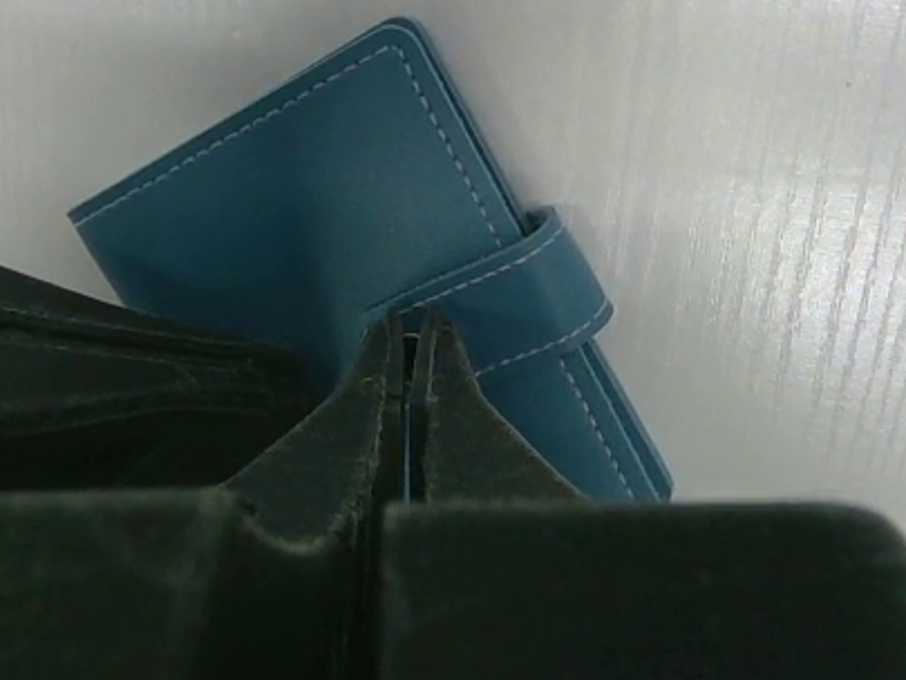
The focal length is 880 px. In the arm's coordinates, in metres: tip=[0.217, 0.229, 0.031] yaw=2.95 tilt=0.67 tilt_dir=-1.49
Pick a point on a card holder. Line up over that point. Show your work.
Card holder: pixel (345, 202)
Spot straight below the gripper: (444, 309)
Gap right in the image ≈ -0.014 m
Gap up in the image ≈ 0.023 m
Image right, in the arm's axes = (cos(yaw), sin(yaw)) = (cos(2.95), sin(2.95)) = (-0.982, 0.190)
Image up, in the arm's axes = (-sin(yaw), cos(yaw)) = (-0.190, -0.982)
Move = gap right * image right + gap up * image up = -0.014 * (-0.982, 0.190) + 0.023 * (-0.190, -0.982) = (0.009, -0.025) m
New position = tip + move = (0.217, 0.229) + (0.009, -0.025) = (0.226, 0.204) m
Distance to move = sqrt(0.009^2 + (-0.025)^2) = 0.027 m
Already lined up (within 0.02 m)? 0.027 >= 0.02, so no
